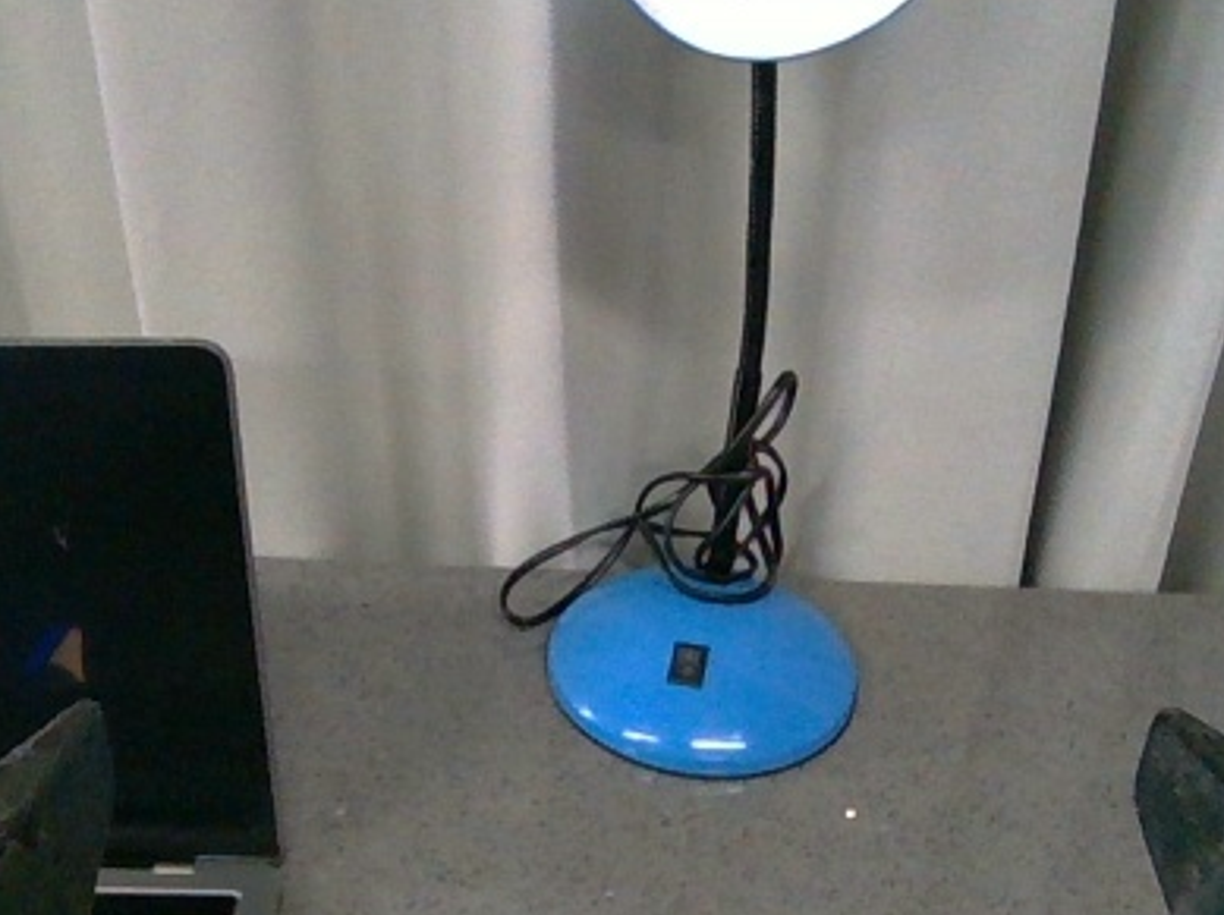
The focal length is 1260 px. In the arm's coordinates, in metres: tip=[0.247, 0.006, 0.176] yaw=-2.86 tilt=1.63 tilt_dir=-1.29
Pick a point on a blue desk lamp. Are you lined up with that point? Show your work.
Blue desk lamp: pixel (750, 253)
Where the gripper would land if lowered vertically: below the picture
Offset right in the picture ≈ 0.089 m
Offset up in the picture ≈ 0.409 m
Picture right, in the arm's axes = (cos(yaw), sin(yaw)) = (cos(-2.86), sin(-2.86)) = (-0.961, -0.278)
Picture up, in the arm's axes = (-sin(yaw), cos(yaw)) = (0.278, -0.961)
Move = offset right × picture right + offset up × picture up = 0.089 × (-0.961, -0.278) + 0.409 × (0.278, -0.961) = (0.028, -0.418) m
New position = tip + move = (0.247, 0.006) + (0.028, -0.418) = (0.275, -0.412) m
Length of the move = √(0.028² + (-0.418)²) = 0.419 m
Lined up (within 0.02 m)? 0.419 ≥ 0.02, so no
